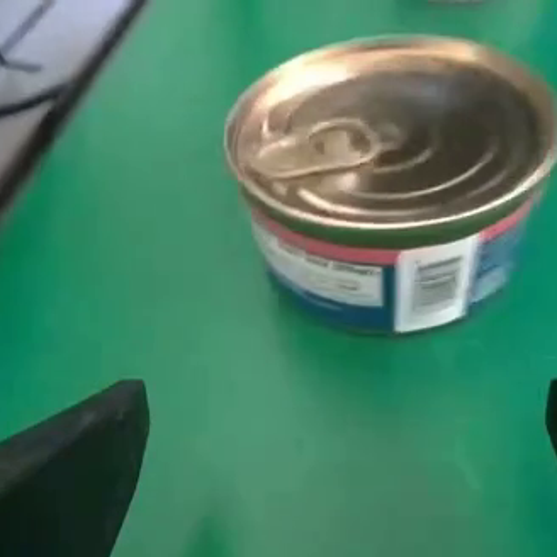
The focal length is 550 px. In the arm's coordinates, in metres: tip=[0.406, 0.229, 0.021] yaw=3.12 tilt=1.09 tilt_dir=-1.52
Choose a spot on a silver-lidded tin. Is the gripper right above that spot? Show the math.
Silver-lidded tin: at (396, 133)
Going straight down, the gripper lands at: (361, 465)
Error right in the picture ≈ 0.016 m
Error up in the picture ≈ 0.071 m
Picture right, in the arm's axes = (cos(yaw), sin(yaw)) = (cos(3.12), sin(3.12)) = (-1.000, 0.022)
Picture up, in the arm's axes = (-sin(yaw), cos(yaw)) = (-0.022, -1.000)
Move = error right × picture right + error up × picture up = 0.016 × (-1.000, 0.022) + 0.071 × (-0.022, -1.000) = (-0.018, -0.071) m
Goal = tip + move = (0.406, 0.229) + (-0.018, -0.071) = (0.388, 0.158) m
Distance to move = √((-0.018)² + (-0.071)²) = 0.073 m
Lined up (within 0.02 m)? 0.073 ≥ 0.02, so no
